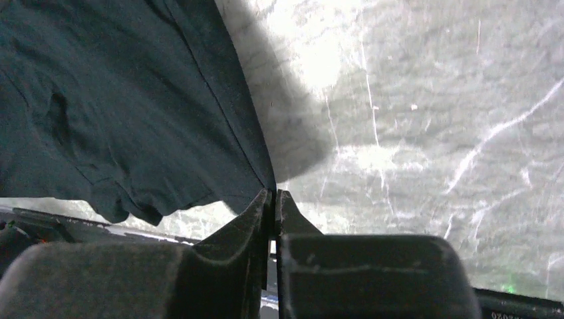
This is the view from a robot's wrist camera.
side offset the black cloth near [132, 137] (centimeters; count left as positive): +12
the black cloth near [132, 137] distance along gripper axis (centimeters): 7
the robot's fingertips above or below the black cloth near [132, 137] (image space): below
